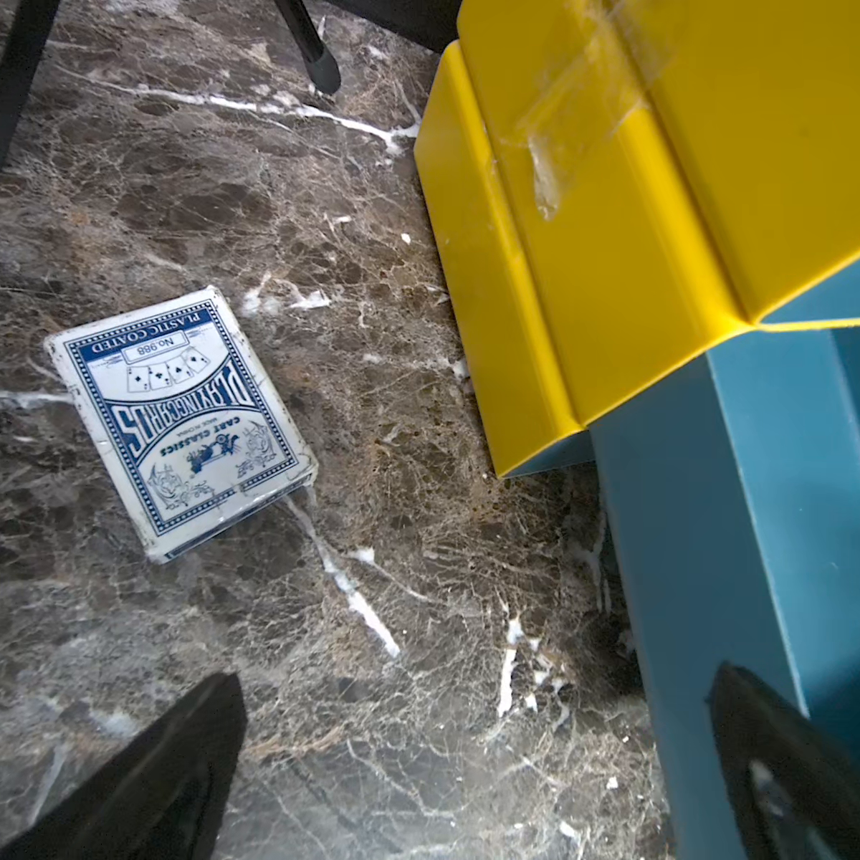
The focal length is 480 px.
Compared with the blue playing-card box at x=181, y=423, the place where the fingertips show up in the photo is lower.
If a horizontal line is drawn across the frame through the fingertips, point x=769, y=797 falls below it.
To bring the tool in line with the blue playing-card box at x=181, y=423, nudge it left.
